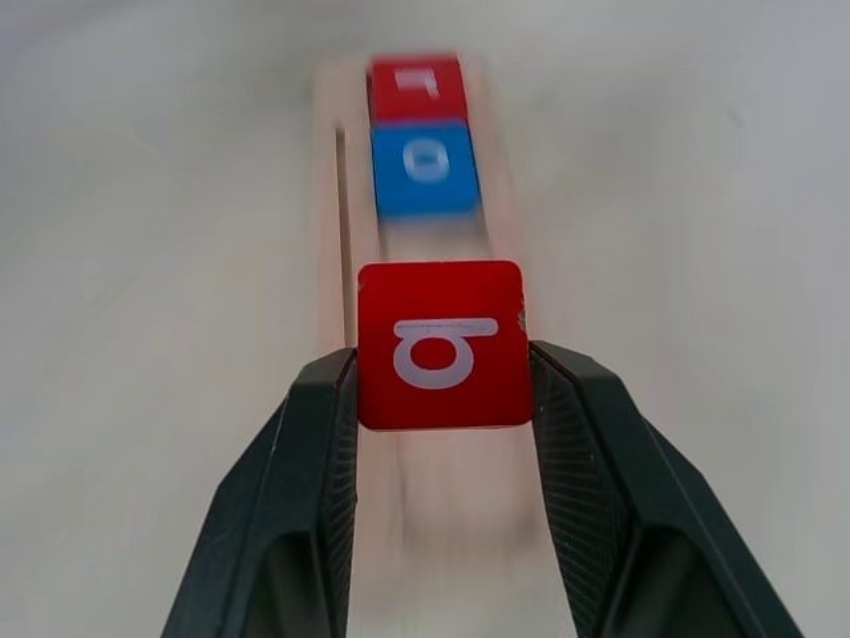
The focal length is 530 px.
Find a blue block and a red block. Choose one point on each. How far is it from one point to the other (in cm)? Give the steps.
Blue block: at (423, 162), depth ≈ 15.8 cm
Red block: at (412, 87), depth ≈ 16.9 cm
Offset in the image plane ≈ 2.8 cm
Depth offset = 16.9 − 15.8 = 1.1 cm
Distance = √(offset in the image plane² + depth offset²) = √(2.8² + 1.1²) = 3.0 cm
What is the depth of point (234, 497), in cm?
6.3
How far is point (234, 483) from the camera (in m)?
0.06
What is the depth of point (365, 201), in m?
0.16
